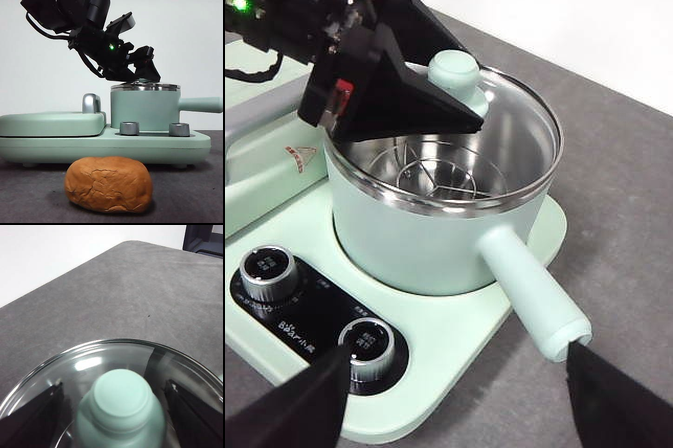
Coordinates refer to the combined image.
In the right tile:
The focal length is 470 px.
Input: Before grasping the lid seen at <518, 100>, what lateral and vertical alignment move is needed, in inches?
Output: 1.7 inches to the right, then 1.8 inches up.
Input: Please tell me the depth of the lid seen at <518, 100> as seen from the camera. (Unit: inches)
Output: 13.2 inches.
